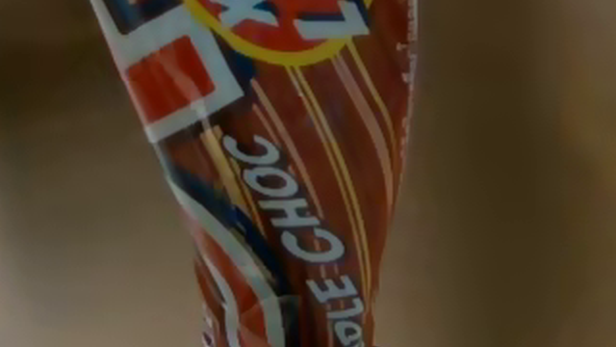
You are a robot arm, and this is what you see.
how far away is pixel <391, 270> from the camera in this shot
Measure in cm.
19

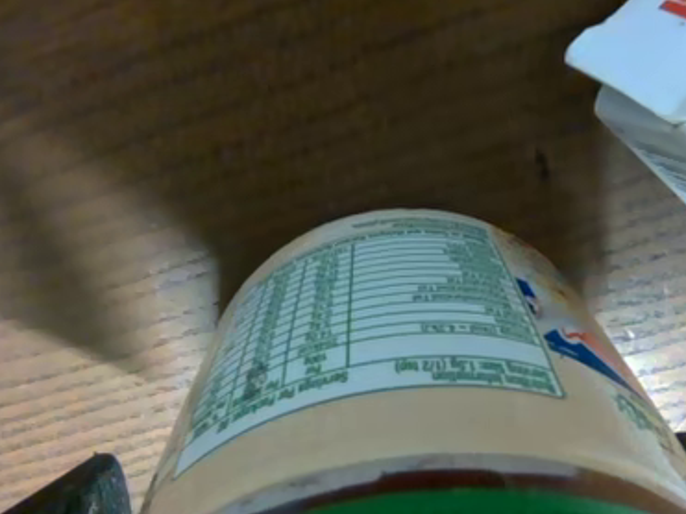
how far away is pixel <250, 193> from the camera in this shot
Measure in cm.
10

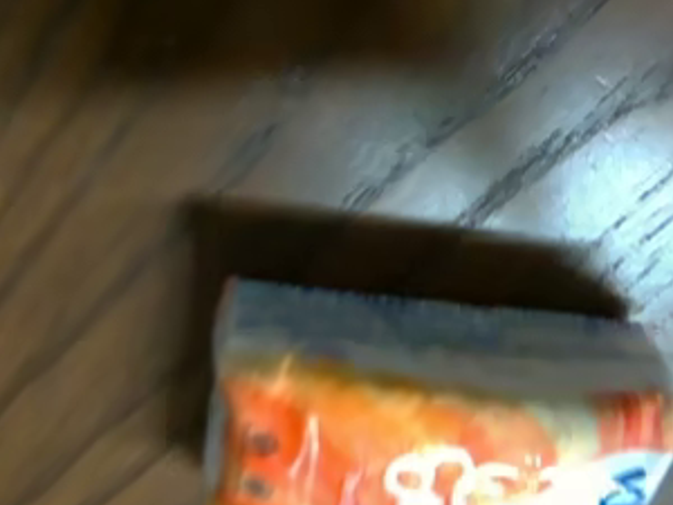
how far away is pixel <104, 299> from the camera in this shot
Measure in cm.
12

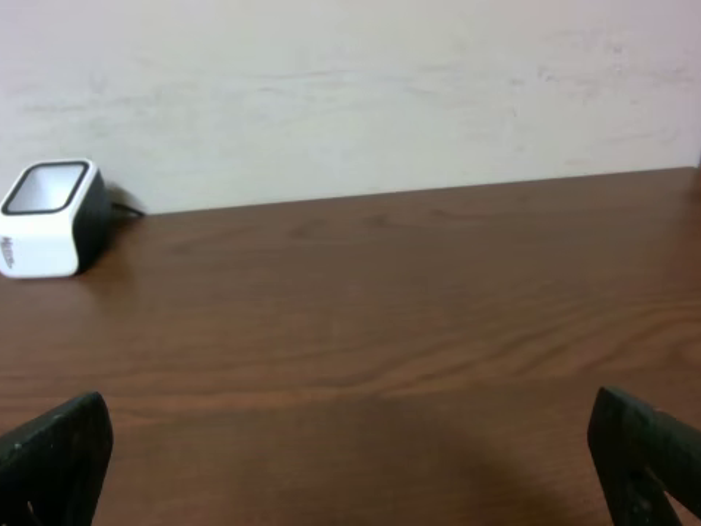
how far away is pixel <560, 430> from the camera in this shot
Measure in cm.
29

